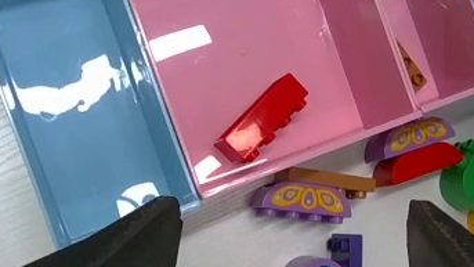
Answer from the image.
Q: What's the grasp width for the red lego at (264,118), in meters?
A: 0.024m.
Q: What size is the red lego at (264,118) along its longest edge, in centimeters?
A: 6.8cm.
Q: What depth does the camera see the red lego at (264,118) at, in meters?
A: 0.352m.
